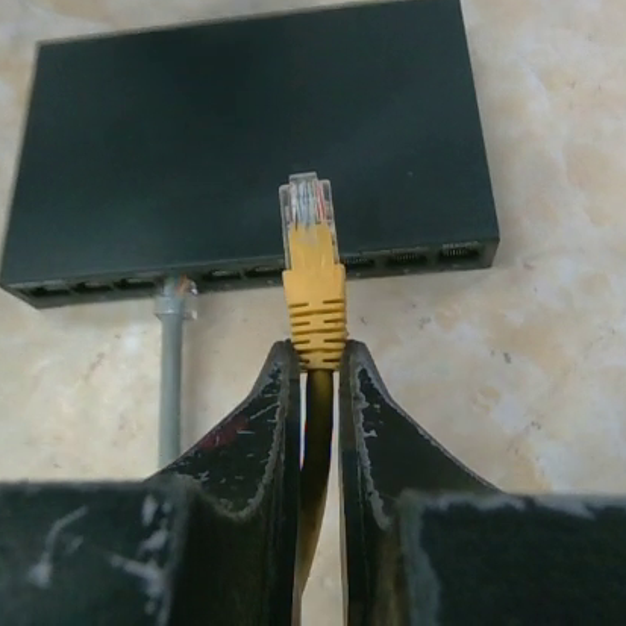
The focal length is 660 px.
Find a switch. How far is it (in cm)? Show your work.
Position in the image: (249, 126)
Endpoints: (18, 171), (481, 129)
Size in pixels = √((481 - 18)² + (171 - 129)²) = 465 px
Real size ≈ 15.6 cm
Distance = focal length × real size / size in pixels = 660 × 15.6 / 465 = 22.1 cm
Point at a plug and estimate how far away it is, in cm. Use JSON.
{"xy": [308, 250], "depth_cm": 14.5}
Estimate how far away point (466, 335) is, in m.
0.209
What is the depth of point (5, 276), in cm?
20.6
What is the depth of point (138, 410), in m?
0.211
